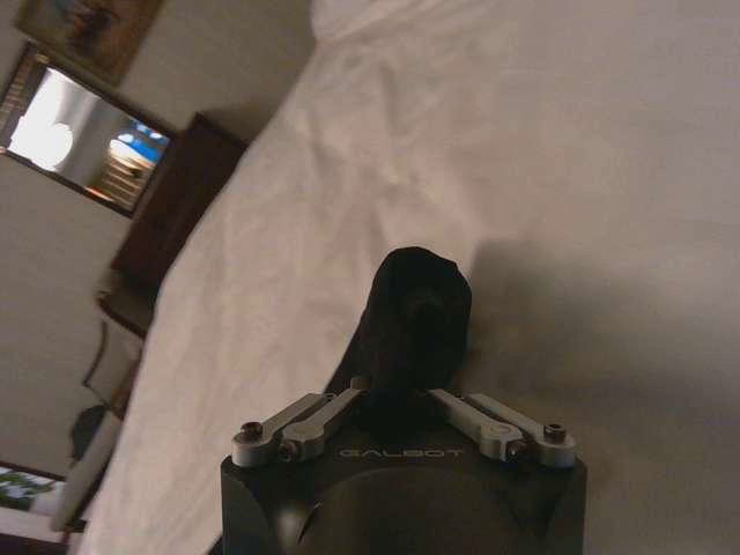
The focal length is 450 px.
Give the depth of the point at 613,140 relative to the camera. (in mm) 214
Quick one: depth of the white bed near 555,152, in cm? 24.3
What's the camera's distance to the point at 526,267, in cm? 22.6
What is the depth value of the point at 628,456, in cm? 15.2
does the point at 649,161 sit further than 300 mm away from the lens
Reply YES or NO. NO
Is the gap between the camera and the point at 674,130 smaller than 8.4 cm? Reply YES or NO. NO
